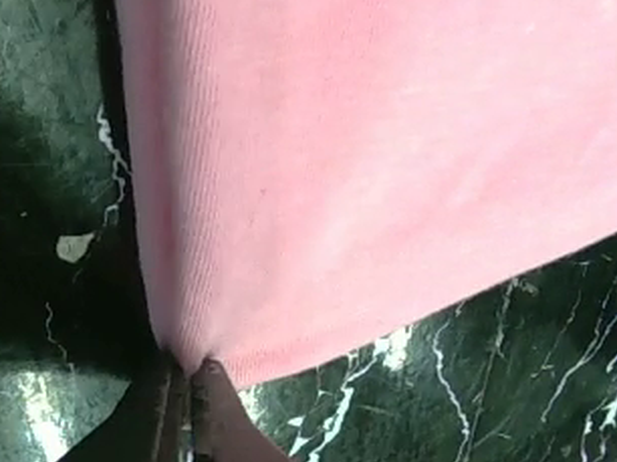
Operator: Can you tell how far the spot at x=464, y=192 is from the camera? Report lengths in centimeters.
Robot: 17.2 cm
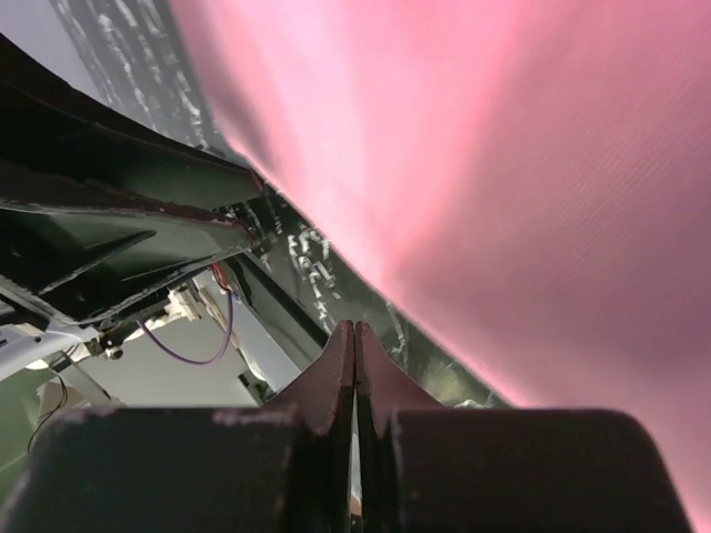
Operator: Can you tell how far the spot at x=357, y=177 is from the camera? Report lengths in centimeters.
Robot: 16.4 cm
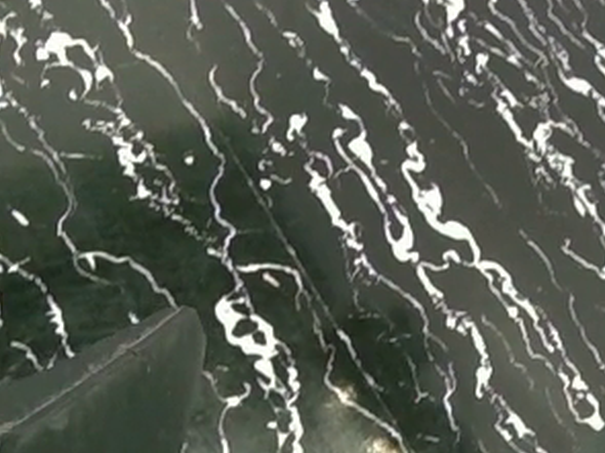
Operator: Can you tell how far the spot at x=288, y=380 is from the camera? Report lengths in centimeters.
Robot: 46.9 cm
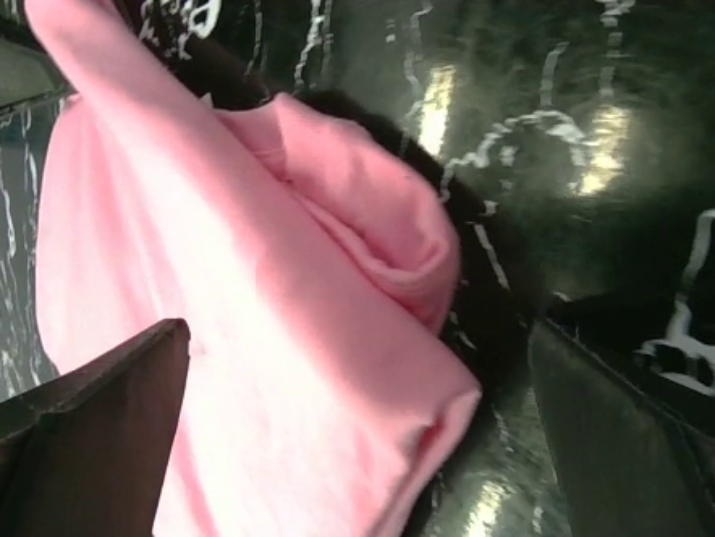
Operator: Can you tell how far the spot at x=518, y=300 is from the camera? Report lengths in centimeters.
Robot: 15.5 cm
